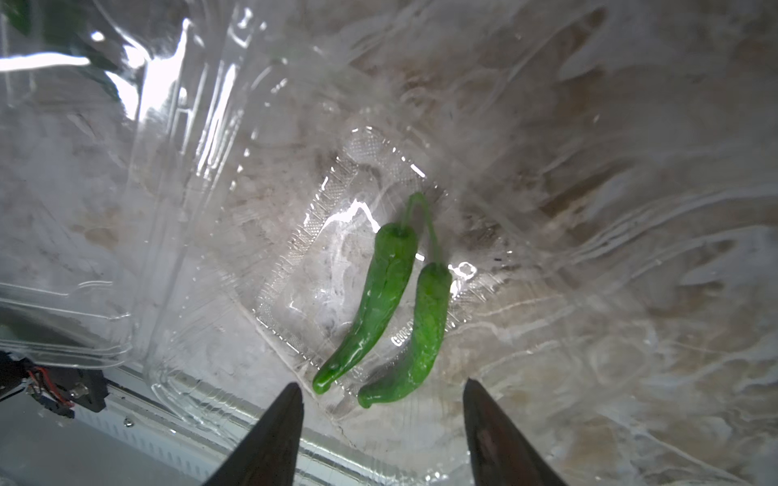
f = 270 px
What lateral correction lines the TCP up with the small green pepper at pixel 403,378?

I'd say 1.0 cm to the right.

i need the depth for the small green pepper at pixel 403,378

I'd say 14.6 cm.

